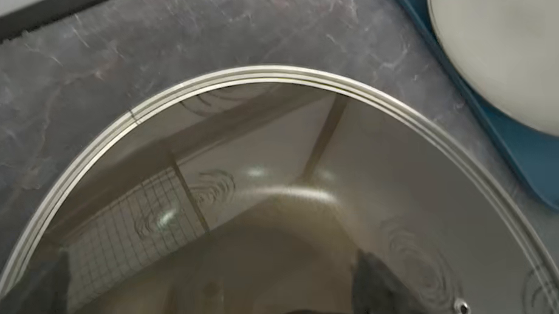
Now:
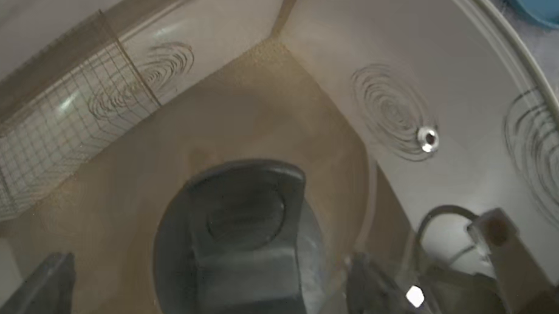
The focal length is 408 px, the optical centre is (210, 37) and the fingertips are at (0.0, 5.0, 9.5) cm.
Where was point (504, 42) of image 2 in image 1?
[514, 220]
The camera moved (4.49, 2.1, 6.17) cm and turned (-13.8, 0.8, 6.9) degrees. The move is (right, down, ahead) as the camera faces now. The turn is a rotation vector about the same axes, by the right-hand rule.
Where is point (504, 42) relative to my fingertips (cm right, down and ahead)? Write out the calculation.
Same point in image 1: (514, 220)
Lens distortion: small, but non-square pixels can throw off triangulation
Depth by eye ≈ 18.7 cm
Right of the camera = (x − centre x) × depth ÷ focal length = (504 − 210) × 18.7 ÷ 408 = 13.5 cm
Down from the camera = (y − centre y) × depth ÷ focal length = (42 − 37) × 18.7 ÷ 408 = 0.2 cm
From the fingertips = (right, down, depth) − fingertips = (13.5, 0.2, 18.7) − (0.0, 5.0, 9.5) = (13.5, -4.8, 9.2) cm
Between the fingers? no
